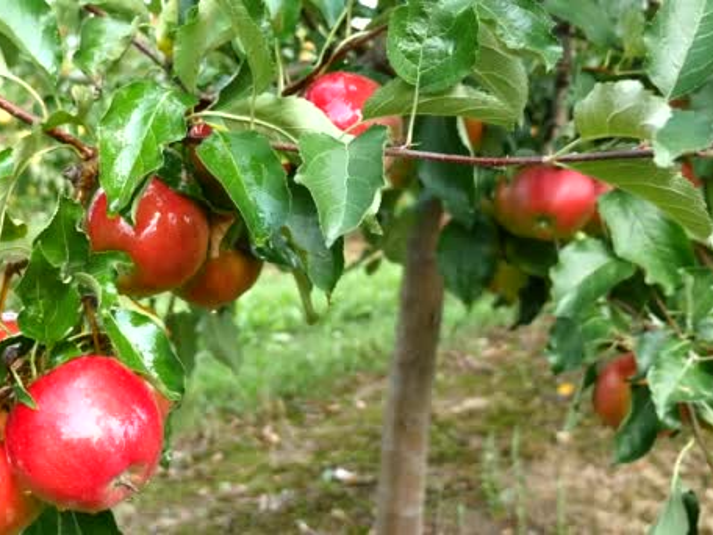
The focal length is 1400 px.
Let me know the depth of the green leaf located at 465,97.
approximately 28.4 in
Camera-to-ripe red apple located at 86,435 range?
approximately 26.2 in
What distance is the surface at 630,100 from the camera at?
approximately 27.6 in
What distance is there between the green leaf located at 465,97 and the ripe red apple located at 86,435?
approximately 10.1 in
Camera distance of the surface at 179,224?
approximately 30.1 in
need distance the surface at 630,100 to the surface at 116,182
approximately 10.2 in
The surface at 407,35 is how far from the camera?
approximately 28.1 in
